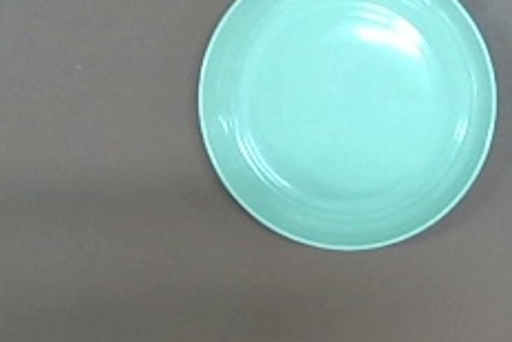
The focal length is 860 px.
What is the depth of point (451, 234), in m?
0.60
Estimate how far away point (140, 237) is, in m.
0.61
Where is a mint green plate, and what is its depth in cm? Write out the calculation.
Location: (347, 89)
Opposite edges: (199, 100), (495, 100)
Size in pixels = 495 − 199 = 296 px
Actual size ≈ 19.7 cm
Depth = focal length × actual size / size in pixels = 860 × 19.7 / 296 = 57.2 cm
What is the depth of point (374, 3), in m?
0.58
